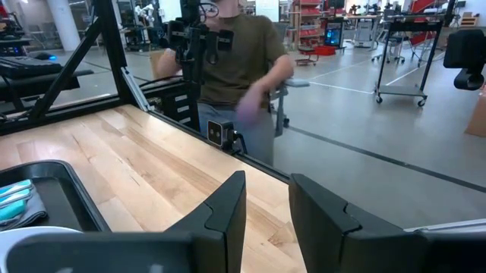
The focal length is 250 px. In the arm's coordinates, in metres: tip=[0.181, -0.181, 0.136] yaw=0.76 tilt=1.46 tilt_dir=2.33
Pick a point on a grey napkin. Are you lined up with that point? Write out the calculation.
Grey napkin: at (34, 212)
Spot straight below the gripper: below the picture
Error right in the picture ~ -0.277 m
Error up in the picture ~ 0.141 m
Picture right, in the arm's axes = (cos(yaw), sin(yaw)) = (cos(0.76), sin(0.76)) = (0.725, 0.689)
Picture up, in the arm's axes = (-sin(yaw), cos(yaw)) = (-0.689, 0.725)
Move = error right * picture right + error up * picture up = -0.277 * (0.725, 0.689) + 0.141 * (-0.689, 0.725) = (-0.298, -0.089) m
Goal = tip + move = (0.181, -0.181) + (-0.298, -0.089) = (-0.117, -0.270) m
Length of the move = sqrt((-0.298)**2 + (-0.089)**2) = 0.311 m
Lined up (within 0.02 m)? 0.311 >= 0.02, so no
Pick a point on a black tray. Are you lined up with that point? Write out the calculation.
Black tray: at (73, 212)
Spot straight below the gripper: below the picture
Error right in the picture ~ -0.237 m
Error up in the picture ~ 0.150 m
Picture right, in the arm's axes = (cos(yaw), sin(yaw)) = (cos(0.76), sin(0.76)) = (0.725, 0.689)
Picture up, in the arm's axes = (-sin(yaw), cos(yaw)) = (-0.689, 0.725)
Move = error right * picture right + error up * picture up = -0.237 * (0.725, 0.689) + 0.150 * (-0.689, 0.725) = (-0.275, -0.055) m
Goal = tip + move = (0.181, -0.181) + (-0.275, -0.055) = (-0.094, -0.236) m
Length of the move = sqrt((-0.275)**2 + (-0.055)**2) = 0.280 m
Lined up (within 0.02 m)? 0.280 >= 0.02, so no
